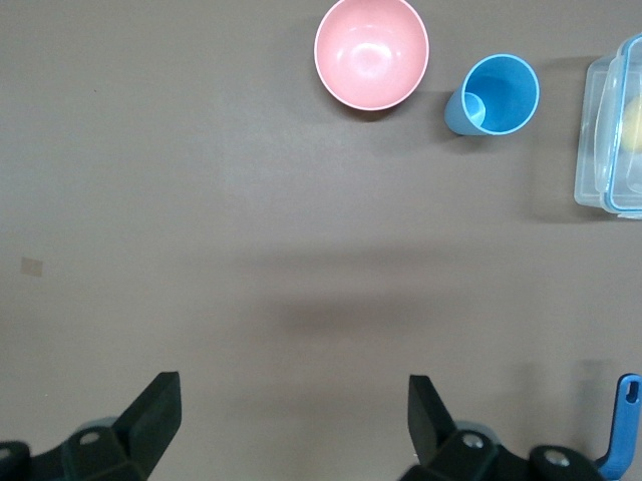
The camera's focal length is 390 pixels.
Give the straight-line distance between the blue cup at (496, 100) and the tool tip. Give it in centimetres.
approximately 45.0 cm
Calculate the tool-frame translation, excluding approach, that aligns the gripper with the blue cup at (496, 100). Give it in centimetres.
22.7 cm to the right; 19.7 cm up
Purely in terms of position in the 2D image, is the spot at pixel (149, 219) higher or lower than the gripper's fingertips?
higher
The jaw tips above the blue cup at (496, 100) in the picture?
no
